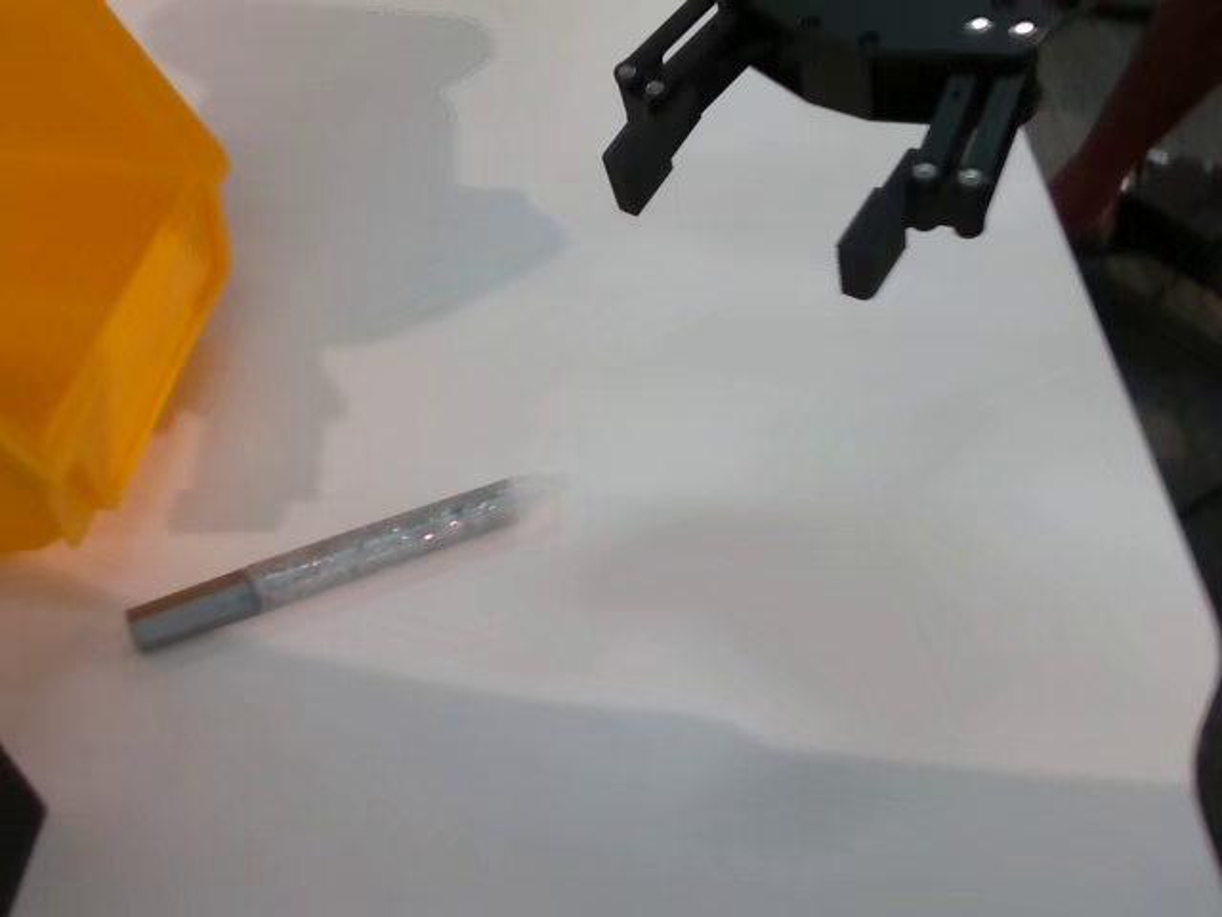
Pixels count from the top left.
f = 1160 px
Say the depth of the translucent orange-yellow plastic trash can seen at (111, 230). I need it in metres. 0.368 metres
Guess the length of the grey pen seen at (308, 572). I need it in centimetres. 12.2 centimetres
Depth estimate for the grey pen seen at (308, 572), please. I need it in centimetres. 32.6 centimetres
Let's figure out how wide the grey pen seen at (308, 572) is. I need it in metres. 0.013 metres
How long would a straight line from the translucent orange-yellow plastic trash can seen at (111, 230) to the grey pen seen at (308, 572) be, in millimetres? 133 millimetres
